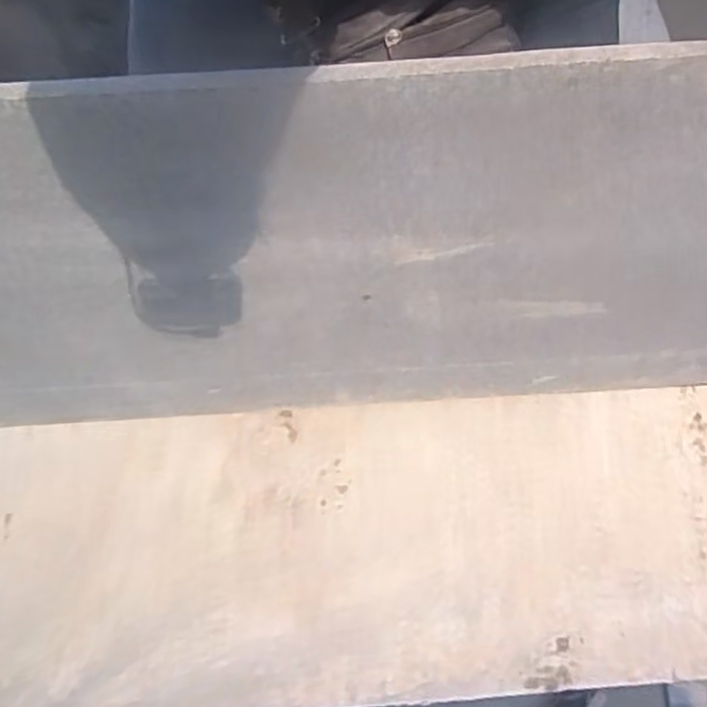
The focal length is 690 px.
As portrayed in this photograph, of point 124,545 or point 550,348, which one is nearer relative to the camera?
point 550,348

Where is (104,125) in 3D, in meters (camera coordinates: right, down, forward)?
(-0.186, -0.174, 0.507)

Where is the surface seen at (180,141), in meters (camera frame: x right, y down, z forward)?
(-0.132, -0.166, 0.517)

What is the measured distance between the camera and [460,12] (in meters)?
0.47

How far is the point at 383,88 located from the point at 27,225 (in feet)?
1.15

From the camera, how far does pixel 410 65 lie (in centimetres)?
45.7

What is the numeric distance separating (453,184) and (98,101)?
0.28 m

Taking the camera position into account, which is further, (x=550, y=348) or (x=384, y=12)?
(x=550, y=348)

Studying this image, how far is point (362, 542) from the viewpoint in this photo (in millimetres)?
1040

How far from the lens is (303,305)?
0.75 m

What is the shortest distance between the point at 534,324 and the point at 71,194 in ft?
1.63

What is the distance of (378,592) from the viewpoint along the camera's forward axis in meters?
1.02

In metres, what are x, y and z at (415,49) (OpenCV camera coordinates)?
(0.046, -0.230, 0.480)

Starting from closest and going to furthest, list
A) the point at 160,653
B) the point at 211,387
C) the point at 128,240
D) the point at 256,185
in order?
the point at 256,185 < the point at 128,240 < the point at 211,387 < the point at 160,653

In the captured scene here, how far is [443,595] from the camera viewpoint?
1007 millimetres

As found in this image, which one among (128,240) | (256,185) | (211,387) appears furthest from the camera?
(211,387)

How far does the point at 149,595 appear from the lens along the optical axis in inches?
41.23

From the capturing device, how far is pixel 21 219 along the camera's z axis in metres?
0.61

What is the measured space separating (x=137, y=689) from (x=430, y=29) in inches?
35.78

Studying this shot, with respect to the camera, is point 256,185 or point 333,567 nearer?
point 256,185

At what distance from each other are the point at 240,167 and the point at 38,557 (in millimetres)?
744

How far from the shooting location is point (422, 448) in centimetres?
106.4

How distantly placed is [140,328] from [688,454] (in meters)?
0.79
